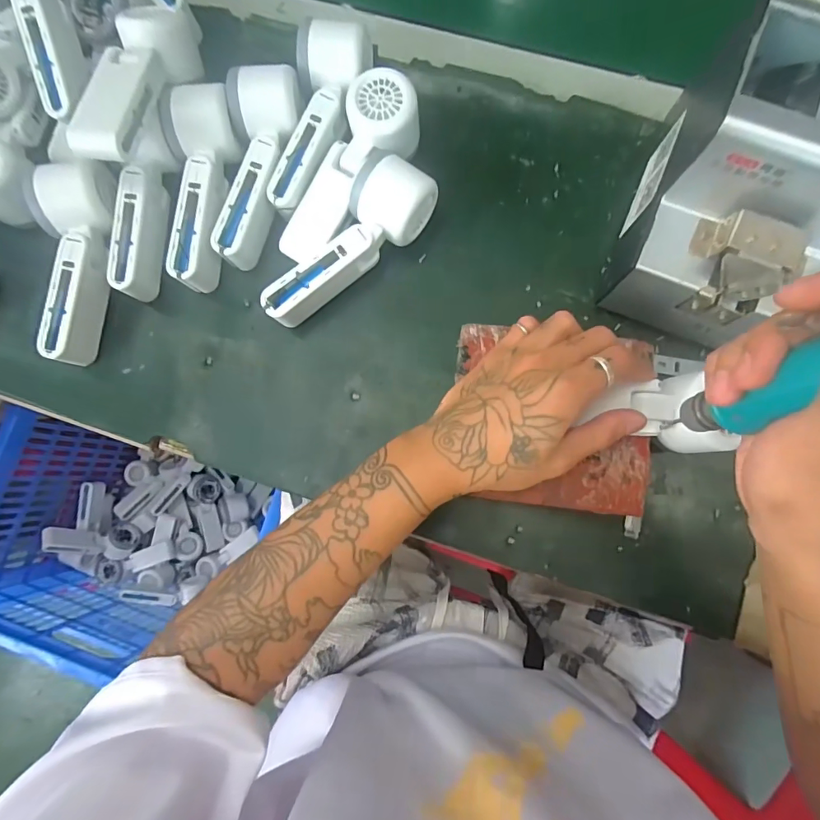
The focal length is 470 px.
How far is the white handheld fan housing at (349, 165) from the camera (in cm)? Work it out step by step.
Edge pixels: (387, 67), (299, 263)
Actual size: about 18.3 cm
Size in pixels = sqrt((387 - 299)^2 + (263 - 67)^2) = 215 px
Depth = focal length * actual size / size in pixels = 470 * 18.3 / 215 = 40.0 cm
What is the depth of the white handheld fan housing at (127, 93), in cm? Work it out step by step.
Edge pixels: (178, 5), (108, 161)
Actual size: about 13.8 cm
Size in pixels = sqrt((178 - 108)^2 + (161 - 5)^2) = 171 px
Depth = focal length * actual size / size in pixels = 470 * 13.8 / 171 = 37.9 cm
